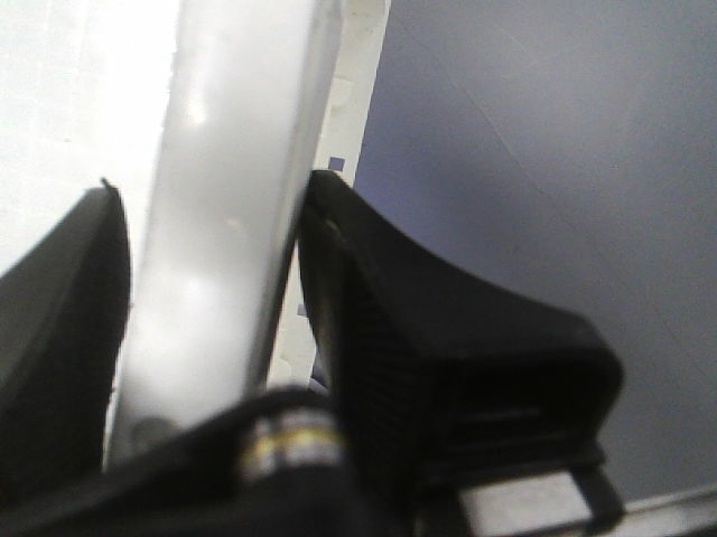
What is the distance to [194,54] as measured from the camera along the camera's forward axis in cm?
8.1

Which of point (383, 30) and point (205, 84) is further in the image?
point (383, 30)

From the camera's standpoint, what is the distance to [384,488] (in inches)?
2.90

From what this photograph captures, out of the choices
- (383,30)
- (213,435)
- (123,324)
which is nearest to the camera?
(213,435)

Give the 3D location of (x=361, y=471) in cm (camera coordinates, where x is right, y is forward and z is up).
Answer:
(0.1, 8.3, -3.3)

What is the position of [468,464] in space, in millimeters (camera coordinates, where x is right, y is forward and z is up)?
(13, 64, -25)

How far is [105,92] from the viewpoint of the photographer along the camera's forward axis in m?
0.26

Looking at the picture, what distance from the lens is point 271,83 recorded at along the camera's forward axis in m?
0.08

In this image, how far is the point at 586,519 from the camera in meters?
0.06

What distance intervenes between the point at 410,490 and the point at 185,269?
47mm

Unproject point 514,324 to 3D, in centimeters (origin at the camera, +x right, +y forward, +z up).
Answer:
(1.9, 6.6, -0.9)

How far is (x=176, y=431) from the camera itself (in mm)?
85

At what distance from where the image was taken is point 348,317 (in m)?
0.09

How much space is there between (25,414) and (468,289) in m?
0.06

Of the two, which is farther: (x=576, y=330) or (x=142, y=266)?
(x=142, y=266)

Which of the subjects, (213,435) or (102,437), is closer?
(213,435)

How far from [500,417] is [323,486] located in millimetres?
24

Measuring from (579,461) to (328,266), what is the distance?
0.168ft

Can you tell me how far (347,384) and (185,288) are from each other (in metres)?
0.03

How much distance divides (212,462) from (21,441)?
0.080 feet

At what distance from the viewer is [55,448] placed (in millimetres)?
75

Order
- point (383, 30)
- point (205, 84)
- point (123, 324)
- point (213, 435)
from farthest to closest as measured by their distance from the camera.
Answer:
1. point (383, 30)
2. point (123, 324)
3. point (205, 84)
4. point (213, 435)

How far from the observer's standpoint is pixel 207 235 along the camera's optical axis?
8.7 cm
